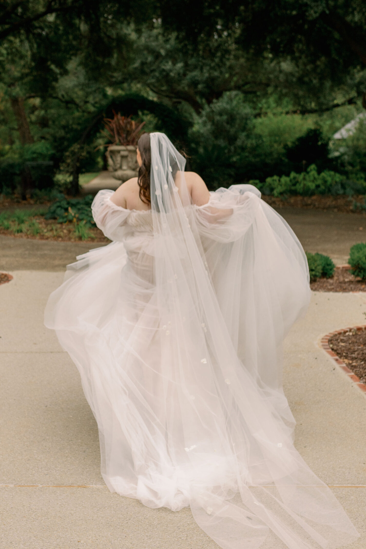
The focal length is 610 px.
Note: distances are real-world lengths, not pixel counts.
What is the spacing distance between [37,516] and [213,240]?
5.94 feet

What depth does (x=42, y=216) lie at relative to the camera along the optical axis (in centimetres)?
1367

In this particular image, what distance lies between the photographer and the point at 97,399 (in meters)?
3.35

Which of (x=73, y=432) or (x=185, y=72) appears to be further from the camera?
(x=185, y=72)

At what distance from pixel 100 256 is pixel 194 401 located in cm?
129

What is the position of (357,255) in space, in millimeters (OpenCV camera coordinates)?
(2228, -247, 7799)

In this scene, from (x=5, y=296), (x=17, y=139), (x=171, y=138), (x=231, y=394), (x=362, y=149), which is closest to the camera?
(x=231, y=394)

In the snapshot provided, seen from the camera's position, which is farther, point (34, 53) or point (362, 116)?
point (362, 116)

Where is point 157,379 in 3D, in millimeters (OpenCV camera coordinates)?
(-148, 601, 3504)

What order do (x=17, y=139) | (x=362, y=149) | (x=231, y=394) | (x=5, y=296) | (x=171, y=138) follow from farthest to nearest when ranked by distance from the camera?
(x=17, y=139), (x=362, y=149), (x=171, y=138), (x=5, y=296), (x=231, y=394)

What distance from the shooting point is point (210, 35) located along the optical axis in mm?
17137

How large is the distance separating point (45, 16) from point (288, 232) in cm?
1771

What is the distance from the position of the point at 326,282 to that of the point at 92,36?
13.0 meters

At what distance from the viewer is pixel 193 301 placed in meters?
3.57

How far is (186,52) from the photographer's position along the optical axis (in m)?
18.1

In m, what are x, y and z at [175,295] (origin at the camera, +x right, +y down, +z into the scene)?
(-0.04, 0.13, 3.56)

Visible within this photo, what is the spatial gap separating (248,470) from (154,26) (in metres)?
18.4

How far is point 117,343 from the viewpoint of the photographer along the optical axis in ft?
11.7

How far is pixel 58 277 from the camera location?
8114 mm

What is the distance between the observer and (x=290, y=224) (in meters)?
13.3

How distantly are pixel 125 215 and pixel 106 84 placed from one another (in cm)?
2143

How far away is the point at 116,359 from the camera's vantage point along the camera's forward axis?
11.4 feet

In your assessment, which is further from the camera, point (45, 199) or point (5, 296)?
point (45, 199)
